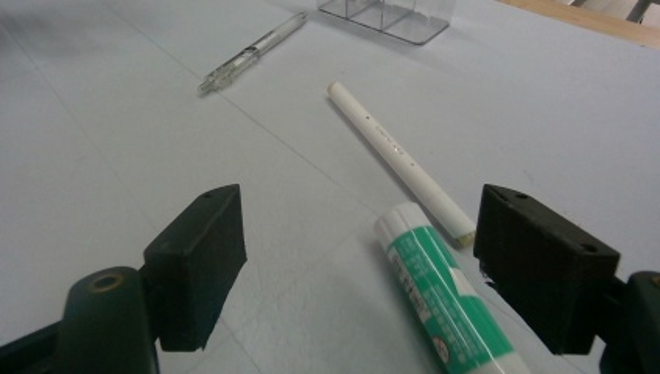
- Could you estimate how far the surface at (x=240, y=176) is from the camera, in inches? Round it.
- 8 inches
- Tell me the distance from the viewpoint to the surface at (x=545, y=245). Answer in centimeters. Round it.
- 7 centimeters
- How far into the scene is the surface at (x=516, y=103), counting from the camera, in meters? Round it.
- 0.25 meters
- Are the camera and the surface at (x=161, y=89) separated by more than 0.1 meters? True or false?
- true
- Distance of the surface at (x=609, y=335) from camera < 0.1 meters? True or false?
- true
